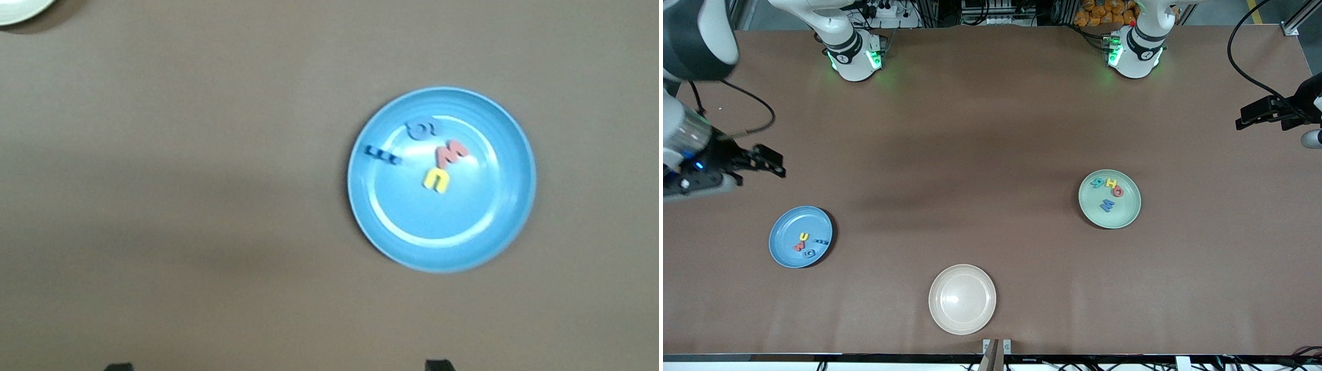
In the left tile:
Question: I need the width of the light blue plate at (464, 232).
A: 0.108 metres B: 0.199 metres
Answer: B

